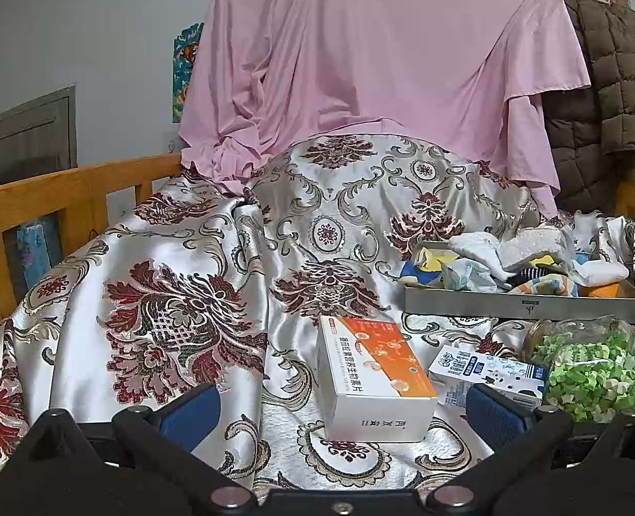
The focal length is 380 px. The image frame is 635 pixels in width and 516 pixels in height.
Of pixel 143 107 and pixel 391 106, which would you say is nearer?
pixel 391 106

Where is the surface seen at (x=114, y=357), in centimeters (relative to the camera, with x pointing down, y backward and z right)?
(6.7, -24.0, -14.8)

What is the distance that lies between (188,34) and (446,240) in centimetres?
114.2

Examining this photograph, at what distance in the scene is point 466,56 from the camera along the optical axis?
1.053 metres

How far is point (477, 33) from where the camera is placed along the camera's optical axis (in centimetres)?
102.5

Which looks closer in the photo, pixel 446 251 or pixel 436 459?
pixel 436 459

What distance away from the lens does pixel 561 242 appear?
45.8cm

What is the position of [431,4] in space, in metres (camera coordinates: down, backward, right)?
(-0.858, -1.024, 0.356)

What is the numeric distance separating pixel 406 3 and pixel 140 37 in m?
0.959

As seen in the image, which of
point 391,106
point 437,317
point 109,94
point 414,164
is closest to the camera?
point 437,317

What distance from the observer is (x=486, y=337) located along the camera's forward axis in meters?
0.387

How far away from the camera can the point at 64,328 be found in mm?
232

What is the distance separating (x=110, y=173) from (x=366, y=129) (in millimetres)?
616

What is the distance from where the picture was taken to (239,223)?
512 millimetres

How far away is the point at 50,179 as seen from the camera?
0.437 metres

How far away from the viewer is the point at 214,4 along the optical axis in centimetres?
107.4

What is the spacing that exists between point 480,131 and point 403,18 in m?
0.453

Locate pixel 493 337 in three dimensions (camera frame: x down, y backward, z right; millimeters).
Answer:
(90, -400, 203)

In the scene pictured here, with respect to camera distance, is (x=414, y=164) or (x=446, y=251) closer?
(x=446, y=251)

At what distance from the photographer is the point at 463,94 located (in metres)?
1.089

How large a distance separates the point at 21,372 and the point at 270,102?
41.89 inches

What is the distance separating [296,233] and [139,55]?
3.631ft

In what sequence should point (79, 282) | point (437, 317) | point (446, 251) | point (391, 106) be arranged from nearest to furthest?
point (79, 282) < point (437, 317) < point (446, 251) < point (391, 106)
